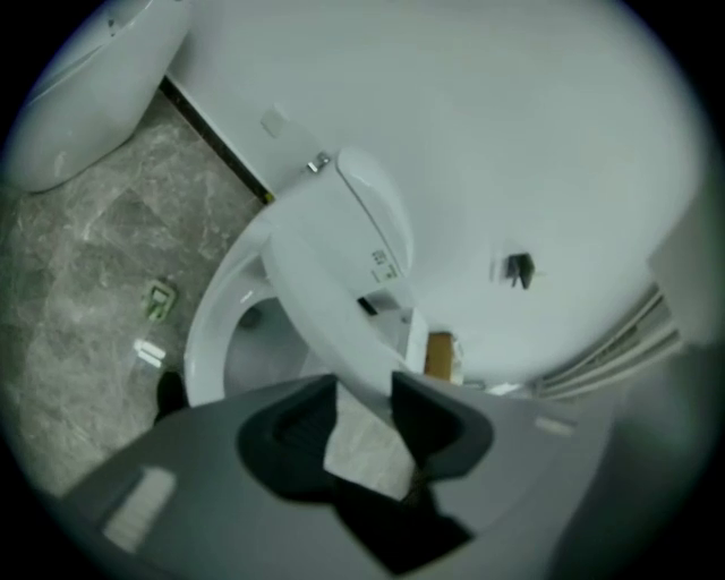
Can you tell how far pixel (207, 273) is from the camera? 51.7 cm
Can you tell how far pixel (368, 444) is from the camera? 116.0 cm
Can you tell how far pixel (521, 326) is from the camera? 107.0 cm
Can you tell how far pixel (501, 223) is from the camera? 54.3 cm
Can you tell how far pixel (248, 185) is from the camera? 64.1 cm
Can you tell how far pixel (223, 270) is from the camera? 26.6 cm
